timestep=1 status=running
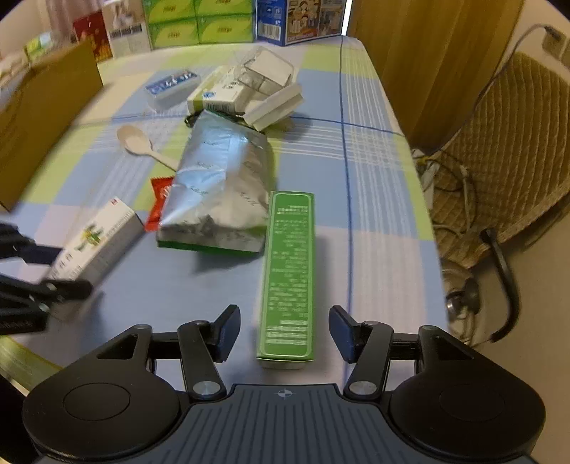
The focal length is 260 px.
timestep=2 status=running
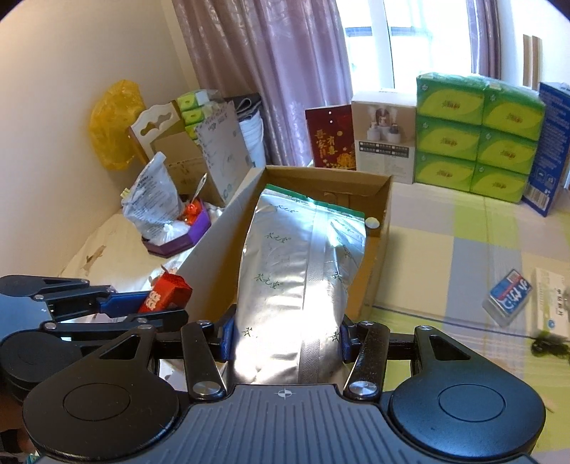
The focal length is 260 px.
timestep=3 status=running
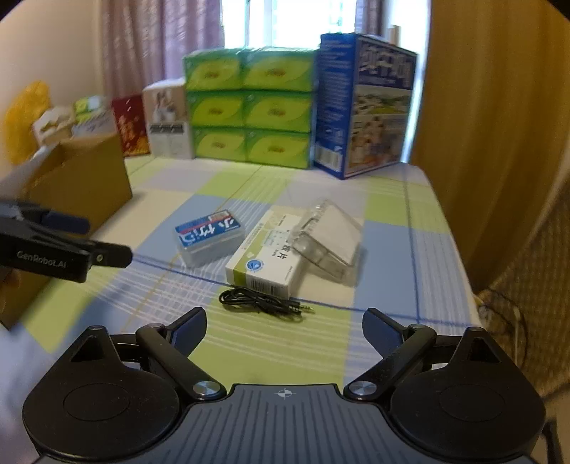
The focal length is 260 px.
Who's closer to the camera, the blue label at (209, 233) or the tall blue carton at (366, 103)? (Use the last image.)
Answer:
The blue label.
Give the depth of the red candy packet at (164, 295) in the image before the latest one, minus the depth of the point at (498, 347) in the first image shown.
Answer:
-0.234 meters.
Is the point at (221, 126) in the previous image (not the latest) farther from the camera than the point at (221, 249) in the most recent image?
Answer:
Yes.
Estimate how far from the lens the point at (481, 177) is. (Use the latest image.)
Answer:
0.536 meters.
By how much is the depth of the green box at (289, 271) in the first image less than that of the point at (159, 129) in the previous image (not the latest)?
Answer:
1.021 meters.
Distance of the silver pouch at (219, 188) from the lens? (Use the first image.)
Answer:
0.196 meters.
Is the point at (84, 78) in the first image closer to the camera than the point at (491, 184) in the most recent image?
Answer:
Yes.
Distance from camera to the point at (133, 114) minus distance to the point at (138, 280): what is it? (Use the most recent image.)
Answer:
0.227 meters.
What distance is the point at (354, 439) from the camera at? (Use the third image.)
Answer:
0.041 meters.
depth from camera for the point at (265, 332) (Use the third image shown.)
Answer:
0.244 meters.
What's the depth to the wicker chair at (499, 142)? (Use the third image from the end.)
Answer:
0.492 meters.
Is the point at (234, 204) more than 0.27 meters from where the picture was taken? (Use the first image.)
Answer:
No.
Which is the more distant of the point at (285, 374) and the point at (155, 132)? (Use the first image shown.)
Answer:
The point at (155, 132).
